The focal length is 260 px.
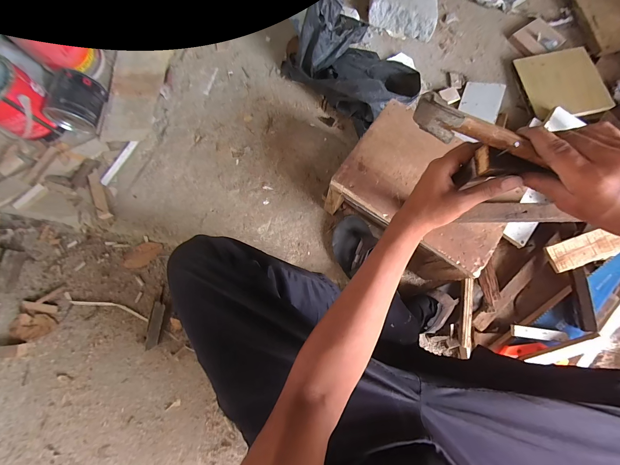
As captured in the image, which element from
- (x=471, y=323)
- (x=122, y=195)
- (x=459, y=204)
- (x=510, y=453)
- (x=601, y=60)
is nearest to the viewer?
(x=459, y=204)

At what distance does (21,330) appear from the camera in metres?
0.666

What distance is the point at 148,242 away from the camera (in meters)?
0.717

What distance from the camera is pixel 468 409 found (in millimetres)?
368

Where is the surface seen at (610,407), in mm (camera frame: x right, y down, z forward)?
(426, 248, 370)

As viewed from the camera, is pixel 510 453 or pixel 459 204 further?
pixel 510 453

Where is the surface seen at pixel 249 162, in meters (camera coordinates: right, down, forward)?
(-0.172, -0.200, 0.745)

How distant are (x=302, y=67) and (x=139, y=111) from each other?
0.486 metres

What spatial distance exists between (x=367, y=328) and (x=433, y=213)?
0.521 feet

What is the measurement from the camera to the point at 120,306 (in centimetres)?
68.5

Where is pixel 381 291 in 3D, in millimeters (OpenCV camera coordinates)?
(86, 71, 314)

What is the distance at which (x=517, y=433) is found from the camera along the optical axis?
0.361 meters

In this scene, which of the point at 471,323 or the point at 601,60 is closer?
the point at 471,323

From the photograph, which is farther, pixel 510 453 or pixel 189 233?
pixel 189 233

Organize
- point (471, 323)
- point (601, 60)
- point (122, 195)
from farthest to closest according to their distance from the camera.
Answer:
1. point (601, 60)
2. point (122, 195)
3. point (471, 323)

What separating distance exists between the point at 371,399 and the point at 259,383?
159 mm

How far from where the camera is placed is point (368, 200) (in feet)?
1.619

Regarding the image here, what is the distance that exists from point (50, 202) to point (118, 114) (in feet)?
1.013

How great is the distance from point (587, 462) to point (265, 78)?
1034 mm

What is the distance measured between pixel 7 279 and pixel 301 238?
795 millimetres

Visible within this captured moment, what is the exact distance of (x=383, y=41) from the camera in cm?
82.8

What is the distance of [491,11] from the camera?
85.2 cm

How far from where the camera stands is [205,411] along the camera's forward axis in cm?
63.7
